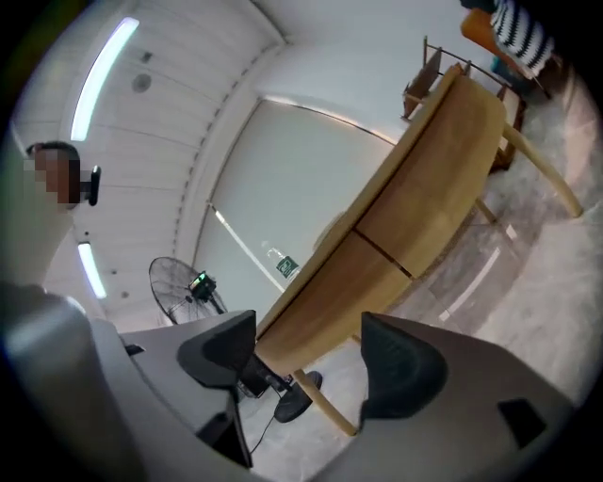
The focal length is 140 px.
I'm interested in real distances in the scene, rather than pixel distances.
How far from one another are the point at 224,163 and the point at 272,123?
102.9 cm

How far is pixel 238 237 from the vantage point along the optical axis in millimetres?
1896

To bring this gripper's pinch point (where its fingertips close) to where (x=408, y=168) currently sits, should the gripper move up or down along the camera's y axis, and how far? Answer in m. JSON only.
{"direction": "up", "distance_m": 0.160}

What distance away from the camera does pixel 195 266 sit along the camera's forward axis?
8.947ft

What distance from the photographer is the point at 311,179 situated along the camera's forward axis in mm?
1367

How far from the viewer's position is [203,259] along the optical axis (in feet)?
8.195

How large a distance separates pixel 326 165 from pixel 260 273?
1.472 m

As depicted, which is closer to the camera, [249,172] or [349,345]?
[349,345]

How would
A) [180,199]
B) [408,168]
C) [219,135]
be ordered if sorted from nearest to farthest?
[408,168] → [219,135] → [180,199]

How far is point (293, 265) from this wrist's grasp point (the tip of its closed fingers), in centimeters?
38.5

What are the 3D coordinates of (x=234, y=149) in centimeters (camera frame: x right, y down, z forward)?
(-109.6, -145.7, 188.1)

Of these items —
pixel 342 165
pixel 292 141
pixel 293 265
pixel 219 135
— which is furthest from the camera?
pixel 219 135

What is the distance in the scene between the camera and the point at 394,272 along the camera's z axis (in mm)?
192

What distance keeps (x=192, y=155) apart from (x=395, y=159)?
9.326 feet

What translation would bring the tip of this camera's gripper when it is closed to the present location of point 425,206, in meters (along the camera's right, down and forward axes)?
(0.178, -0.103, 0.056)

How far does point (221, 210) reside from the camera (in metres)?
2.055

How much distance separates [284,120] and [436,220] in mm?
2032

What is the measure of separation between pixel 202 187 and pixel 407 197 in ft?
9.091

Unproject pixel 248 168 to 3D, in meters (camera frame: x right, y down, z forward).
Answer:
(-0.758, -0.993, 1.749)

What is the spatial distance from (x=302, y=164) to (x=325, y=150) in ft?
0.899

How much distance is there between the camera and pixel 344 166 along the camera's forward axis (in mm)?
1212

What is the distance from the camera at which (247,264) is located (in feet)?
6.110

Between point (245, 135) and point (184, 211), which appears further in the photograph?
point (184, 211)

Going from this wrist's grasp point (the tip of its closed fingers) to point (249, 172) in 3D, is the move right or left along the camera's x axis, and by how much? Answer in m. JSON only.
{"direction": "left", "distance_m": 0.730}

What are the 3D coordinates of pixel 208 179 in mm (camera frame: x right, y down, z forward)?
(-1587, -1044, 2012)

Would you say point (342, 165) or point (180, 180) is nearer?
point (342, 165)

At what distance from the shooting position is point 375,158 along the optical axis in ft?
3.551
